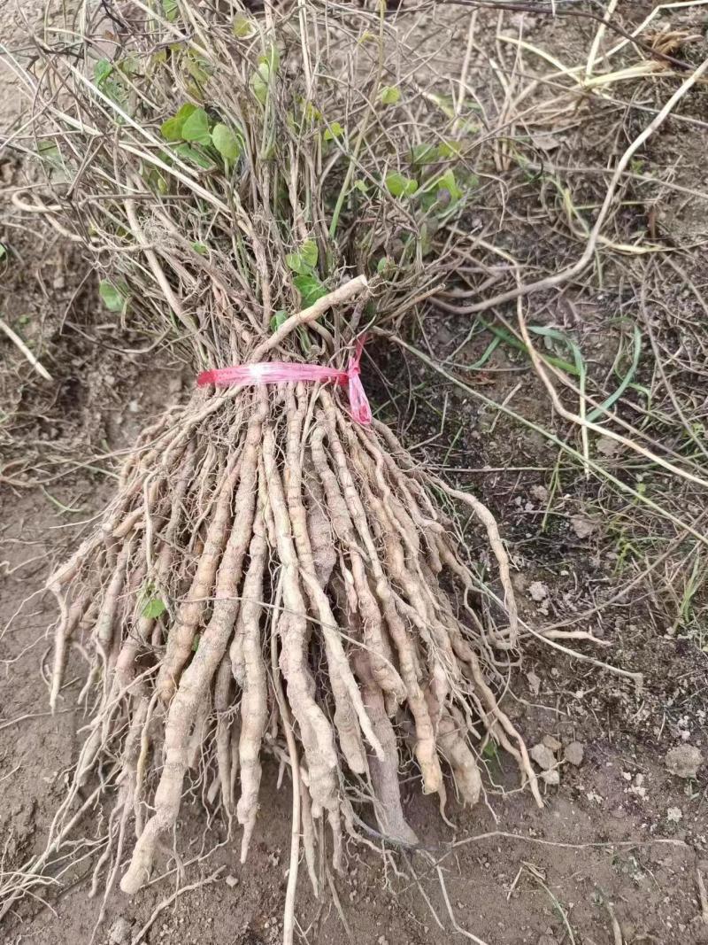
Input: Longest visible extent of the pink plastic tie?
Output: ~10.3 cm
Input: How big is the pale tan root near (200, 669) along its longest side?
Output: ~29.1 cm
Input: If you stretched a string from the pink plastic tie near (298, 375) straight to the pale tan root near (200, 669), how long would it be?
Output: ~19.1 cm
